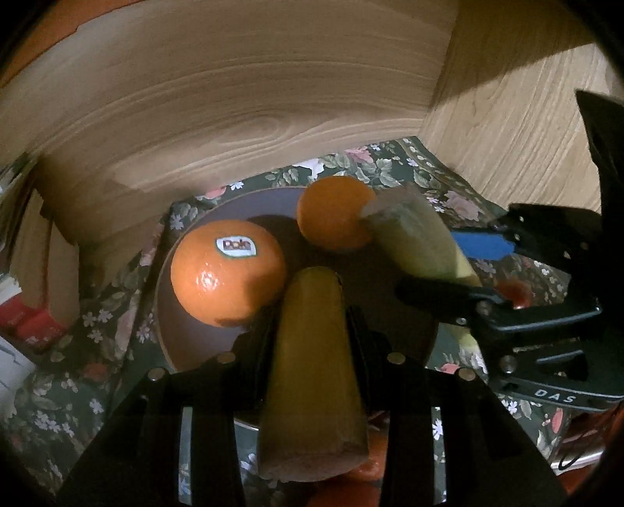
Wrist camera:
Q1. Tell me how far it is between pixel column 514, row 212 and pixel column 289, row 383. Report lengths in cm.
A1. About 15.9 cm

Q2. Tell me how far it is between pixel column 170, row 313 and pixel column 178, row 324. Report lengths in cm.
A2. About 0.9 cm

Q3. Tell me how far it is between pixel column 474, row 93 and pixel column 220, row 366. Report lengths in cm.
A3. About 40.7 cm

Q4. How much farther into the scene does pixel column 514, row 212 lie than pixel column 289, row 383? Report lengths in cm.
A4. About 4.1 cm

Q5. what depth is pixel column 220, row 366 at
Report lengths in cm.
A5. About 7.2 cm

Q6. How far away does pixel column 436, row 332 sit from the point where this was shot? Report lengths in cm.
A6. About 13.5 cm

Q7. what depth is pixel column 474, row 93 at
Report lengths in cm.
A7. About 22.6 cm

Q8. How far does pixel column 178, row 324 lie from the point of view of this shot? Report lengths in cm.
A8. About 12.7 cm

